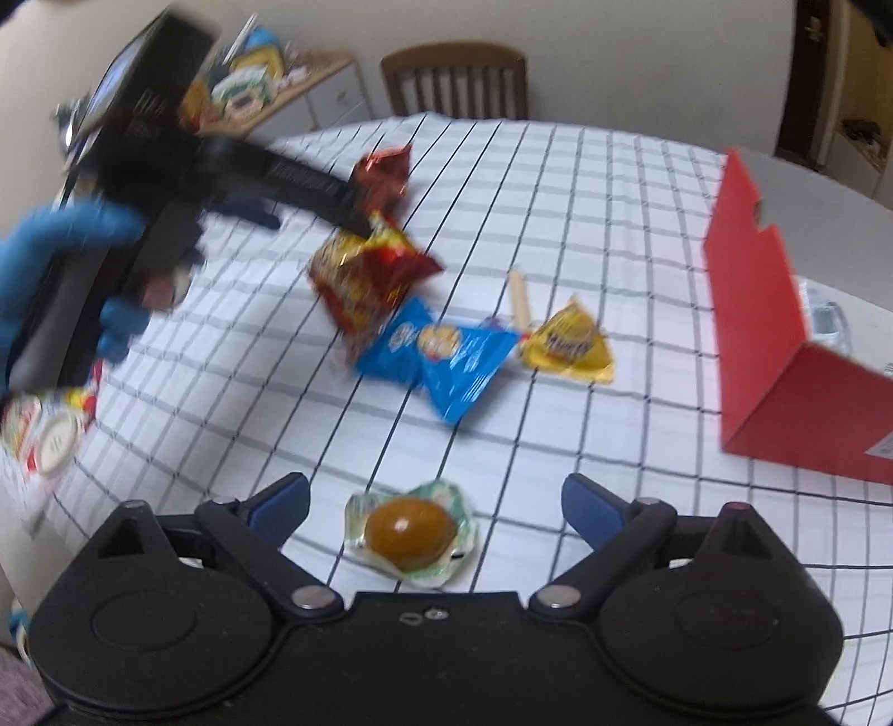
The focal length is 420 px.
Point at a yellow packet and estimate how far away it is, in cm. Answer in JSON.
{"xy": [570, 341], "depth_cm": 24.3}
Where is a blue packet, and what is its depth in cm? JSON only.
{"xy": [447, 358], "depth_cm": 24.6}
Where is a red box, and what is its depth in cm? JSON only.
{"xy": [782, 313], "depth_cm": 14.9}
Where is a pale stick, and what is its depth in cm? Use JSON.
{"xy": [522, 296], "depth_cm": 29.7}
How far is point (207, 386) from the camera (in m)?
0.312
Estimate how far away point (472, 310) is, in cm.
30.8
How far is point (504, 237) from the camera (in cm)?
35.2
